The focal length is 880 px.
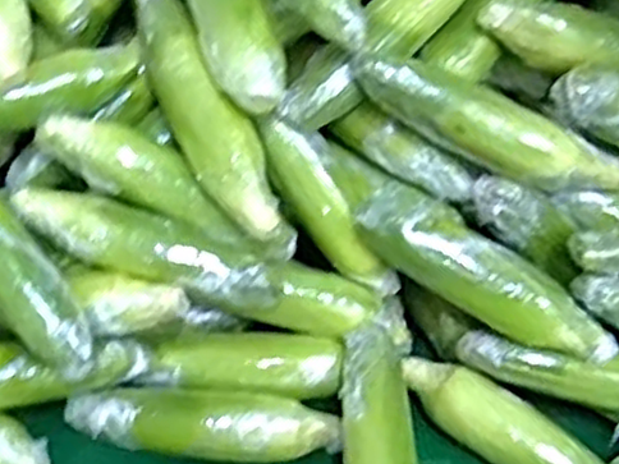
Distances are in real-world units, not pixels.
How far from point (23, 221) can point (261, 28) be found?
0.772 ft

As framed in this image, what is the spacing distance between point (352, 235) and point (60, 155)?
24.1 centimetres

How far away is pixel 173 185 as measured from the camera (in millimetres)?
678

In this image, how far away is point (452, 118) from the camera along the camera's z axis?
0.68 meters

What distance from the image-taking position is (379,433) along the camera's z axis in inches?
26.06

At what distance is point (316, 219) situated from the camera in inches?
28.36

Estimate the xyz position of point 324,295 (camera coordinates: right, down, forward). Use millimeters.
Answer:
(12, 54, 740)

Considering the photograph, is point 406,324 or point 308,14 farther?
point 406,324

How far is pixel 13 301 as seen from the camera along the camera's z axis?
0.62 m

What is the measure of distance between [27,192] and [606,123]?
0.46 metres

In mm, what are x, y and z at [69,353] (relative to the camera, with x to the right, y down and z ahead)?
(-175, 89, 624)

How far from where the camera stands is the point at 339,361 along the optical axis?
727mm

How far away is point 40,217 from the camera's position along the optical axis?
66.7 cm

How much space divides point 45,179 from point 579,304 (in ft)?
1.42

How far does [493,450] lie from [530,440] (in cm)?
3.0

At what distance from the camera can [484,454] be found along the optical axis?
72.2cm

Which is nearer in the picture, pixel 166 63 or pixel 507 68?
pixel 166 63

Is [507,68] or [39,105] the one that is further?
[507,68]

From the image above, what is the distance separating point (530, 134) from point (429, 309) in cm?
18.7

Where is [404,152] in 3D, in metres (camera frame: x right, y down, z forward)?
(0.076, -0.064, 0.726)

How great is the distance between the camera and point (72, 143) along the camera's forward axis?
2.202ft
